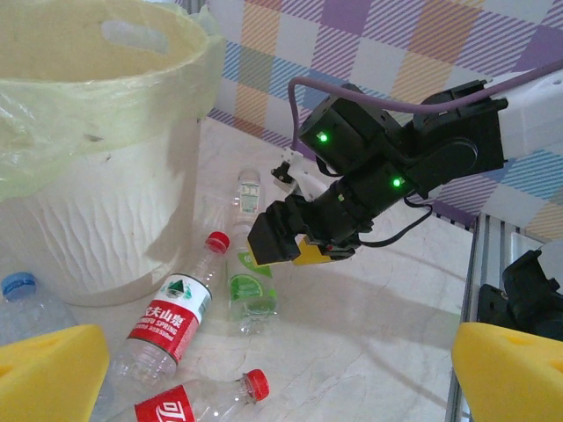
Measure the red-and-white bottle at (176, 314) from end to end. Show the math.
Actual size ~ 21.2 cm
Endpoints: (134, 380), (227, 237)
Apparent size = sqrt((227 - 134)**2 + (380 - 237)**2) = 171 px
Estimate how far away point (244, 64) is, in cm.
80.2
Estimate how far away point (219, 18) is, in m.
0.770
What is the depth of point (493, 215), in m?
0.714
